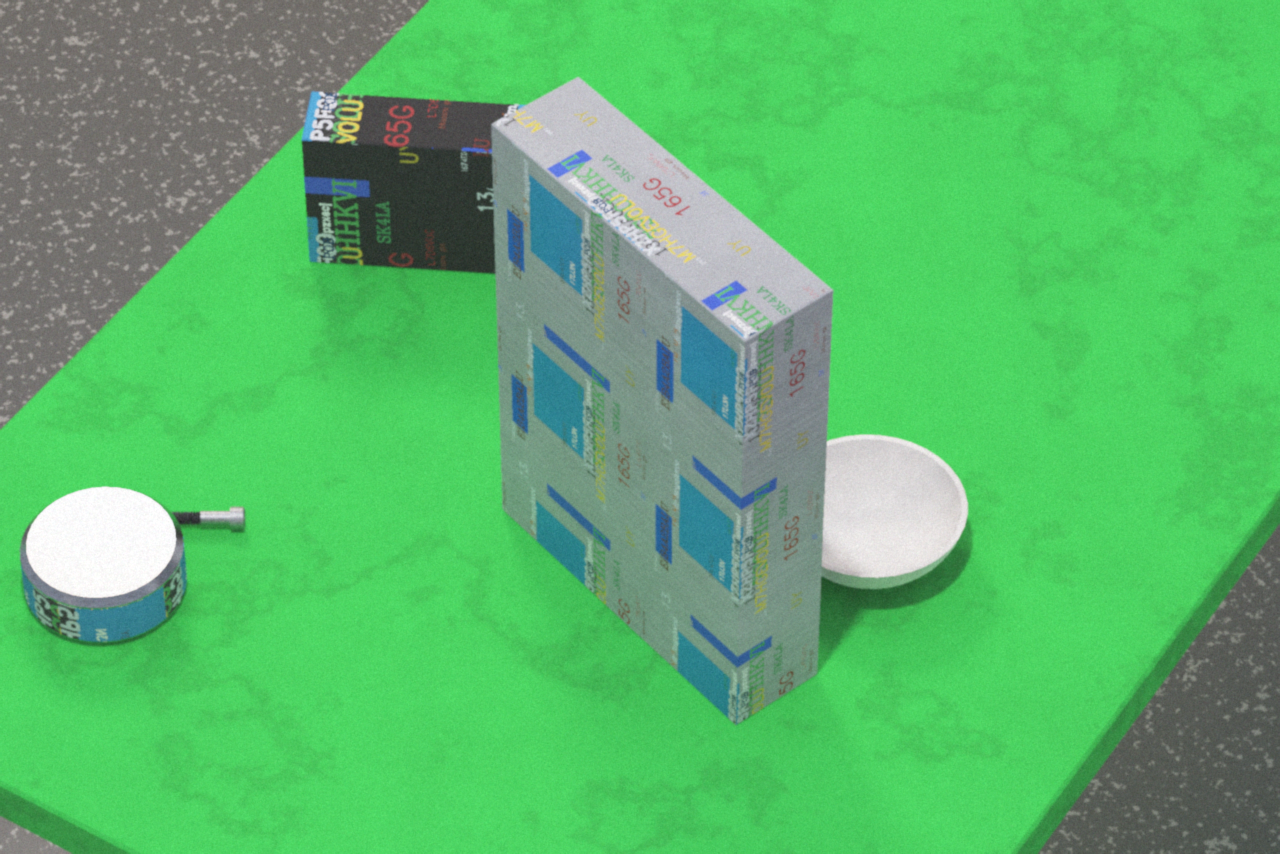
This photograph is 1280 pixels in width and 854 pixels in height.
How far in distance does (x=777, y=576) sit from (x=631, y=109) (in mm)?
465

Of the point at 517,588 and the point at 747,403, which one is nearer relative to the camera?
the point at 747,403

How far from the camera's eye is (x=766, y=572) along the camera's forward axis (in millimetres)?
2408

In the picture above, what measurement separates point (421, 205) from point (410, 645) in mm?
282

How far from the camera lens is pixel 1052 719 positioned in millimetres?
2479

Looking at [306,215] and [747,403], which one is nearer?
[747,403]

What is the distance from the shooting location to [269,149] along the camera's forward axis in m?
3.878

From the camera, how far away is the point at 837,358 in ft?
8.720

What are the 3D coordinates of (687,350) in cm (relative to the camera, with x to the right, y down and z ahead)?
(2.3, -3.7, 232.5)

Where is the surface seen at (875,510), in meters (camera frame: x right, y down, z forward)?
(0.125, 0.044, 2.574)

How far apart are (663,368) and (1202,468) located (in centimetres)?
38.5

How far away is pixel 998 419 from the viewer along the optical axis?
262.6 cm

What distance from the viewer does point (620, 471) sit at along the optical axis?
2444 millimetres

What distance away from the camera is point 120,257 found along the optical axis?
12.441 feet

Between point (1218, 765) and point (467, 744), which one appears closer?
point (467, 744)

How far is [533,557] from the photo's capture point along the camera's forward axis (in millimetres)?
2556

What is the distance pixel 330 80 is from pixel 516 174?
1572 millimetres
